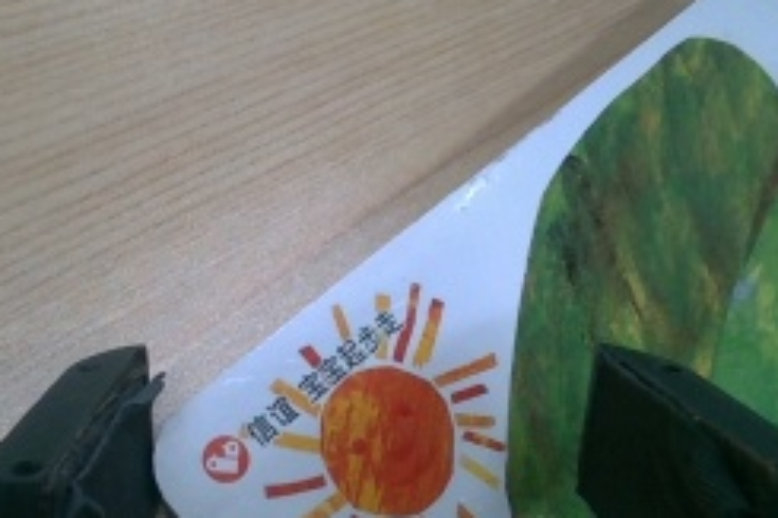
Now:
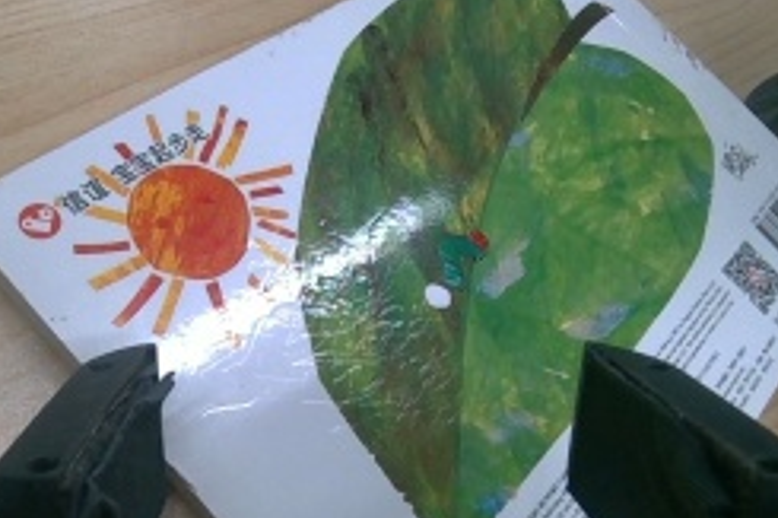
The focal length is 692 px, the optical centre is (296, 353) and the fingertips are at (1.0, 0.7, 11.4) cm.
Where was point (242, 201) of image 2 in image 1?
[444, 409]
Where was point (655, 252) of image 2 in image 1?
out of view
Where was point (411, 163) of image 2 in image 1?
[625, 336]
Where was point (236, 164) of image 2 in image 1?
[434, 359]
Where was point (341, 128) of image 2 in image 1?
[546, 298]
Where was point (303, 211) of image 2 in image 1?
[511, 413]
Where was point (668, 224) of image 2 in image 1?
out of view
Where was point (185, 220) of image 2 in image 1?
[384, 441]
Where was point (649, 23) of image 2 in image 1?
out of view
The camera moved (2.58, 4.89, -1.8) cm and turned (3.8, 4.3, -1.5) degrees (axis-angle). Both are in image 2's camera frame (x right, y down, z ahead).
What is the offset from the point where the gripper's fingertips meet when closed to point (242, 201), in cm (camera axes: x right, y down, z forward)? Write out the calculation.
Same point in image 1: (444, 409)
Lens distortion: small
Without the rotation = (444, 409) rotated by (-3.8, -4.3, 1.5) degrees = (389, 458)
Disparity in y = 458 - 201 = 257 px
Pixels from centre = 458 - 353 = 105 px
Depth = (focal length * move down - pixels from centre * move ahead) / disparity = (692 * 4.89 - 105 * (-1.8)) / 257 = (3383.88 - (-189)) / 257 = 3572.88 / 257 = 13.9 cm
Right of the camera = (x - centre x) * depth / focal length = (242 - 296) * 13.9 / 692 = -1.1 cm
Down from the camera = (y - centre y) * depth / focal length = (201 - 353) * 13.9 / 692 = -3.1 cm
Offset = (right, down, depth) - fingertips = (-1.1, -3.1, 13.9) - (1.0, 0.7, 11.4) = (-2.1, -3.8, 2.5) cm
Would the fingertips close on that exact spot? no
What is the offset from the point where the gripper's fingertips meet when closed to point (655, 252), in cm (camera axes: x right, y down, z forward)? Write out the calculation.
Same point in image 1: out of view, so can't triangulate
Depth: about 15.8 cm
Right of the camera = (x - centre x) * depth / focal length = (655 - 296) * 15.8 / 692 = 8.2 cm
Down from the camera = (y - centre y) * depth / focal length = (252 - 353) * 15.8 / 692 = -2.3 cm
Offset = (right, down, depth) - fingertips = (8.2, -2.3, 15.8) - (1.0, 0.7, 11.4) = (7.2, -3.0, 4.4) cm
Would the fingertips close on that exact spot? no
